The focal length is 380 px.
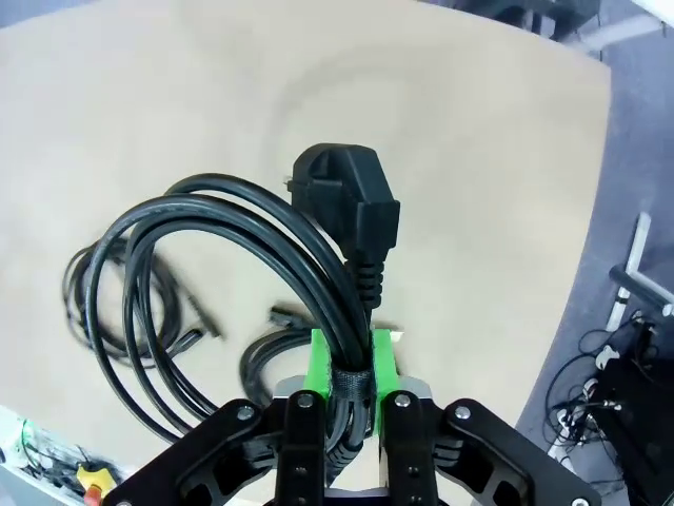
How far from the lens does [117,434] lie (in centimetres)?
42.9

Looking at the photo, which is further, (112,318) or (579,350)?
(579,350)

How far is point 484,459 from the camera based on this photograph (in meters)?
0.085

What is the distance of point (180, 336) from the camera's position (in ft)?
1.202

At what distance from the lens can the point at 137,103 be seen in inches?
11.56

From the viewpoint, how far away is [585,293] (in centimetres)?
124.8

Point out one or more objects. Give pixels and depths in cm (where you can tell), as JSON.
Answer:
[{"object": "held cable", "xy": [234, 216]}, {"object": "desk", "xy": [212, 105], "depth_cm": 29.3}]

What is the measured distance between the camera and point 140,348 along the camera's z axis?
369 mm

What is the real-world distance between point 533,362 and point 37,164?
0.579 m

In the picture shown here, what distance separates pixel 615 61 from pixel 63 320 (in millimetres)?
1639

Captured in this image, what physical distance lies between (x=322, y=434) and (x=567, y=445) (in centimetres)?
198.6

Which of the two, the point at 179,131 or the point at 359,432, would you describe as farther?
the point at 179,131

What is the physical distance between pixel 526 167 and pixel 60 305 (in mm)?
517

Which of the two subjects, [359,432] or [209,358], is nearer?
[359,432]

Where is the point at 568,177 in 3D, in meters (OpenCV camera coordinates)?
(0.208, -0.076, 0.296)

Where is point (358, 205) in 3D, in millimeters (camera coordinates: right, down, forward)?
(6, -18, 121)

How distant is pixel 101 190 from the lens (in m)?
0.322

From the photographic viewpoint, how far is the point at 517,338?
34.9 centimetres
